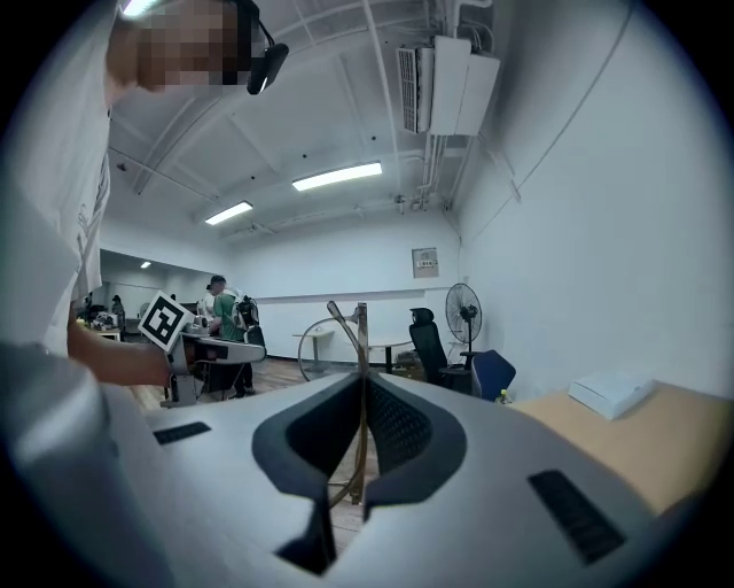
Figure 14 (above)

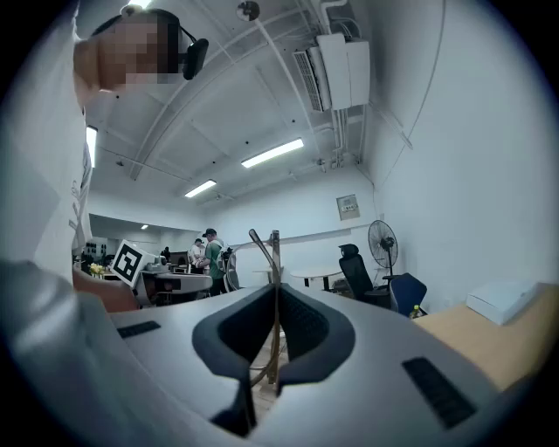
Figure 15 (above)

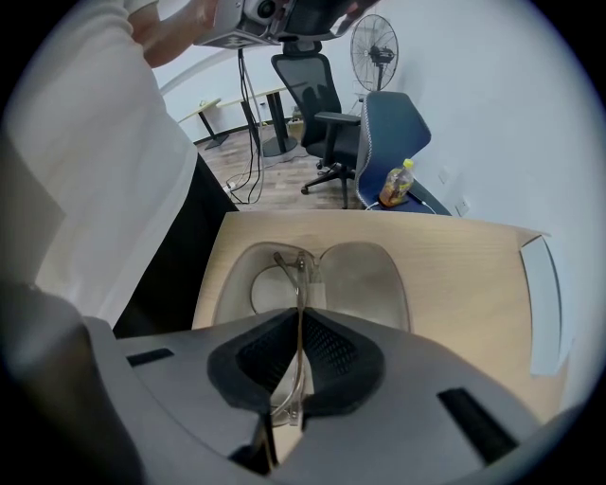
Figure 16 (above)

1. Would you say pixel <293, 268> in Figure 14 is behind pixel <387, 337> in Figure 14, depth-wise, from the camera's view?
Yep.
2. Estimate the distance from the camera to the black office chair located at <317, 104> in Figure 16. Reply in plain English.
I'd say 0.71 metres.
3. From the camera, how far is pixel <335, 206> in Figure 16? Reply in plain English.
Approximately 1.13 metres.
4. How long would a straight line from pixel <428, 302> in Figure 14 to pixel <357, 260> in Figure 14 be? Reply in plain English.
I'd say 1.56 metres.
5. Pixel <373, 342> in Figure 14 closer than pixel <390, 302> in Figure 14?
Yep.
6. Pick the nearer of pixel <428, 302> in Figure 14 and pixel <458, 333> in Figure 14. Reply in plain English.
Pixel <458, 333> in Figure 14 is closest.
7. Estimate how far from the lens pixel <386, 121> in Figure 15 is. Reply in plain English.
Around 1.26 metres.
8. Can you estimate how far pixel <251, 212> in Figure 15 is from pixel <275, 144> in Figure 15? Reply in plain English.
Somewhere around 2.08 metres.
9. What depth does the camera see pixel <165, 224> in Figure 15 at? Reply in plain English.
Around 3.67 metres.
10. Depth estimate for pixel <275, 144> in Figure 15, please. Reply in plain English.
Depth: 2.61 metres.
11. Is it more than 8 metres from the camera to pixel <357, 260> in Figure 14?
Nope.
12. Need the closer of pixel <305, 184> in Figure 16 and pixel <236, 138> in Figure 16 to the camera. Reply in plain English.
The nearer one is pixel <305, 184> in Figure 16.
